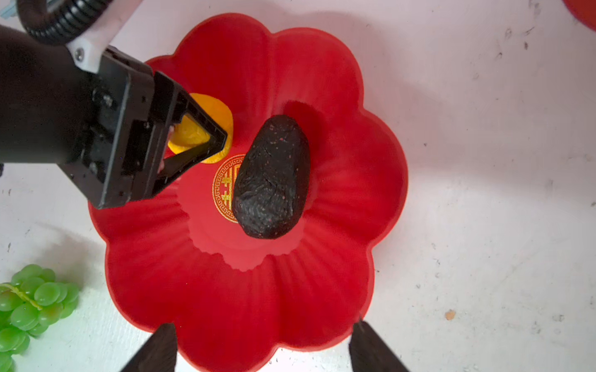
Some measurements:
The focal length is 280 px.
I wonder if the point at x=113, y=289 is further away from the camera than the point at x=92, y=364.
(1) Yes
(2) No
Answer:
(2) No
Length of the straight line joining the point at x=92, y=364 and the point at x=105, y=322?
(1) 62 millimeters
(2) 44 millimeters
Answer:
(2) 44 millimeters
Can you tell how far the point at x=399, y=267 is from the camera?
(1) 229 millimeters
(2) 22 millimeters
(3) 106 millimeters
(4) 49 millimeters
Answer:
(1) 229 millimeters
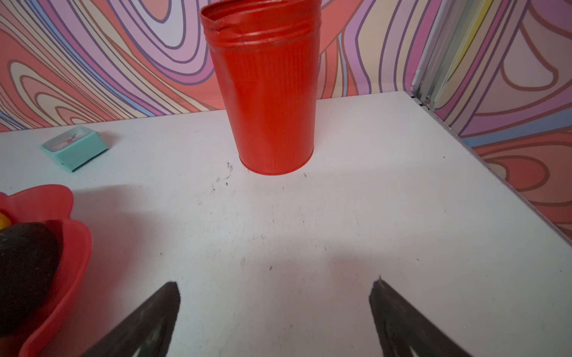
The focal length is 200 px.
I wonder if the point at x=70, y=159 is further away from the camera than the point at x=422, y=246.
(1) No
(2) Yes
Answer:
(2) Yes
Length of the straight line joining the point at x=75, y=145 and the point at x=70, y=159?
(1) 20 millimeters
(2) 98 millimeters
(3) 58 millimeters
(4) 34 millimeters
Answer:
(1) 20 millimeters
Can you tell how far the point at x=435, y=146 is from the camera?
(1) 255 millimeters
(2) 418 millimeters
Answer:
(1) 255 millimeters
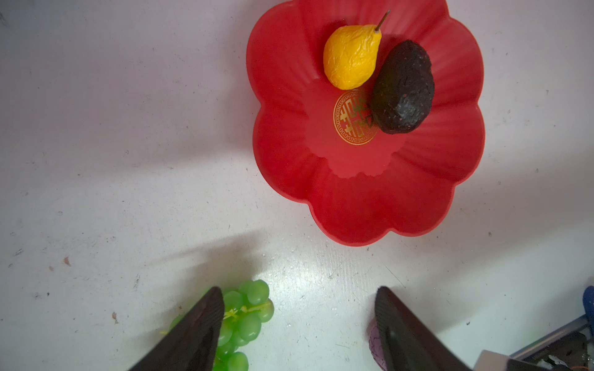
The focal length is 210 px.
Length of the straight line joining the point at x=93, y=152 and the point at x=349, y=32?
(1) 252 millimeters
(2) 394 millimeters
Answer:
(1) 252 millimeters
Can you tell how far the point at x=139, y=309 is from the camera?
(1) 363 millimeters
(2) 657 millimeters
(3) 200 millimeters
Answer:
(3) 200 millimeters
